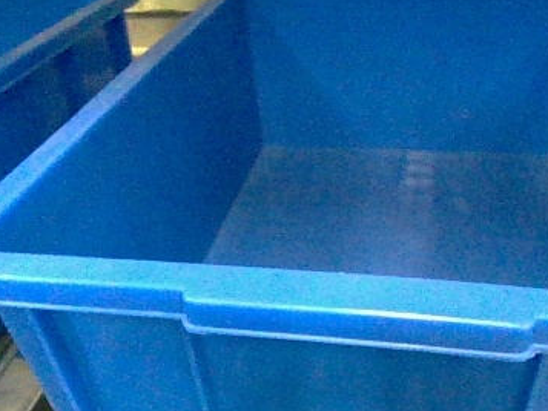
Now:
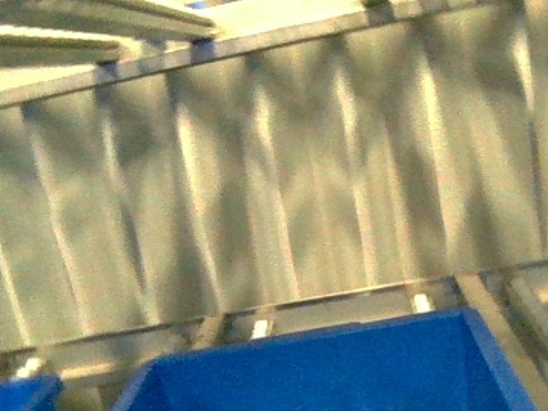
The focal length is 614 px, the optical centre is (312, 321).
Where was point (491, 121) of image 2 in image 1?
out of view
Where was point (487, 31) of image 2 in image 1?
out of view
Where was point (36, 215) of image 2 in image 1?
out of view
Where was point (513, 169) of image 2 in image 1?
out of view
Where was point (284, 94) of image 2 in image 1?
out of view
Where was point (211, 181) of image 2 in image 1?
out of view
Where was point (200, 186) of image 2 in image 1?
out of view
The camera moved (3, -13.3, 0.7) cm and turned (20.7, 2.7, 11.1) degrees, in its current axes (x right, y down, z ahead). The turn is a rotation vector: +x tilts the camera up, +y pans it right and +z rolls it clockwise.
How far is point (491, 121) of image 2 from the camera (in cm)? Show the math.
Same point in image 1: out of view, so can't triangulate
Depth: about 97.3 cm
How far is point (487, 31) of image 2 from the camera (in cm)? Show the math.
Same point in image 1: out of view, so can't triangulate
Depth: about 93.4 cm
